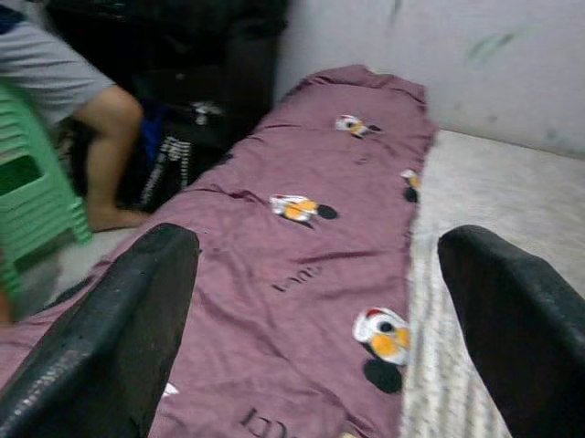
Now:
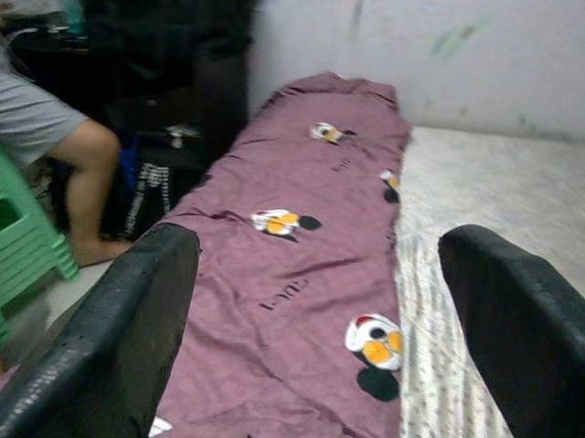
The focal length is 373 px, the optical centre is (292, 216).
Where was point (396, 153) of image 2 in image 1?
[419, 153]
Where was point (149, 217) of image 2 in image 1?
[165, 190]
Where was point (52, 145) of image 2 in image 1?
[77, 107]
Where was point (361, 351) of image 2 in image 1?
[368, 343]
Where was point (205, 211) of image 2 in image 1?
[224, 188]
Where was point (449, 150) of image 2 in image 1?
[473, 156]
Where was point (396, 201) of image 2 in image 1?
[415, 200]
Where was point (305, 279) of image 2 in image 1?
[319, 266]
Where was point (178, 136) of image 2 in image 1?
[203, 113]
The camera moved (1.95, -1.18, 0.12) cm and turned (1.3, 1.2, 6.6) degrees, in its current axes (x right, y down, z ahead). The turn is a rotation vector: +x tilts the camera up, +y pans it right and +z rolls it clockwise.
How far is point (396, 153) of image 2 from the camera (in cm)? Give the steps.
Match in image 1: (419, 153)
Lens distortion: small
Corrected for the turn = (419, 153) rotated by (-1.3, -1.2, -6.6) degrees = (402, 148)
Disparity in x = 402 − 396 = 6 px, too small to triangulate
Estimated depth ≈ 102.7 cm
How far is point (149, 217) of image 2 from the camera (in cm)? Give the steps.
Match in image 1: (165, 190)
Lens distortion: small
Corrected for the turn = (165, 190) rotated by (-1.3, -1.2, -6.6) degrees = (155, 214)
Disparity in x = 155 − 149 = 6 px, too small to triangulate
Estimated depth ≈ 122.9 cm
